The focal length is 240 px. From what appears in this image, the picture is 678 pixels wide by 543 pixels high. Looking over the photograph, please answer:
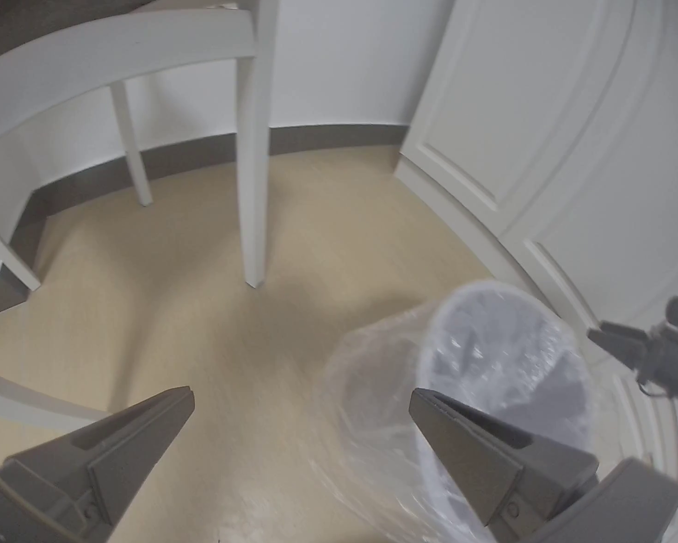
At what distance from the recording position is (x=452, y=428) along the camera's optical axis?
68mm

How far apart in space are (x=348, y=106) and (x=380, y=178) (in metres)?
0.269

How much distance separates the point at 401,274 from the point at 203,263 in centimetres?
41.1

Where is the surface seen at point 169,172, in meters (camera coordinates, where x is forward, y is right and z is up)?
(0.525, -0.458, 0.280)

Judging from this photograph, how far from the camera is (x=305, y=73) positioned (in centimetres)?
54.4

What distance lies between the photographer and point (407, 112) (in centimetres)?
86.5

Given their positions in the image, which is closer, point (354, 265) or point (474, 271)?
point (354, 265)

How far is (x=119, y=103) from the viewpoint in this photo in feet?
0.862

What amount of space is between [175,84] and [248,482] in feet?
2.541

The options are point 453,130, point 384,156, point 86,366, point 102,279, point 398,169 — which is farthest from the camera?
point 384,156

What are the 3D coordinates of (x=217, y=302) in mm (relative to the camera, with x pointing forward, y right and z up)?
(373, -208, -53)

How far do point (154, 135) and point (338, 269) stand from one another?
56.3 centimetres

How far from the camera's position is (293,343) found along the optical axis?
0.371 metres

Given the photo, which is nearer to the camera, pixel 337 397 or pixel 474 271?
pixel 337 397

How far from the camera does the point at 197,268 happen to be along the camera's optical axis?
401mm

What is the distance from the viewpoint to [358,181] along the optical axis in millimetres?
714

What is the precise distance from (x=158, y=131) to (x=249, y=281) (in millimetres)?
465

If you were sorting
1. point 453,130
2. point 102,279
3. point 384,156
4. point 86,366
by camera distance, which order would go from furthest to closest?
point 384,156 → point 453,130 → point 102,279 → point 86,366

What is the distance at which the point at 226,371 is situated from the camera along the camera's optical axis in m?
0.314

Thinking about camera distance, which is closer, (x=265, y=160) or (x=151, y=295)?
(x=265, y=160)

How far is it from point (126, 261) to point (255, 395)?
0.369m

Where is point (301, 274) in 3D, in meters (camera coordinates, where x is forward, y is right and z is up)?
(0.455, -0.072, -0.006)

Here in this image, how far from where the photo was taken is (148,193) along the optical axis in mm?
441
